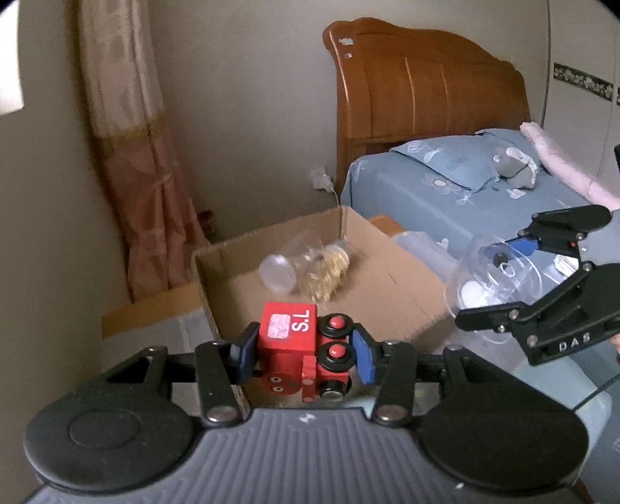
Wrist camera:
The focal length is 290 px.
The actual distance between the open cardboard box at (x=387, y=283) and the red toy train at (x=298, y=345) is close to two hundred eighty-seven millimetres.
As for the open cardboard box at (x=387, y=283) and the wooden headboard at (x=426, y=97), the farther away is the wooden headboard.
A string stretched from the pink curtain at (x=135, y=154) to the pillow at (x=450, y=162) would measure one thousand fifty millimetres.
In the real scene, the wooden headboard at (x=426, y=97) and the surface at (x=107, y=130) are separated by one thousand two hundred eighty-one millimetres, point to point.
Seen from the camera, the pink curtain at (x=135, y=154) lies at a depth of six hundred thirty-nine millimetres.
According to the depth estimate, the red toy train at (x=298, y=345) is one hundred twenty-seven millimetres from the camera.
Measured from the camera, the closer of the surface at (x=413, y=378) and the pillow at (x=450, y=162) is the surface at (x=413, y=378).
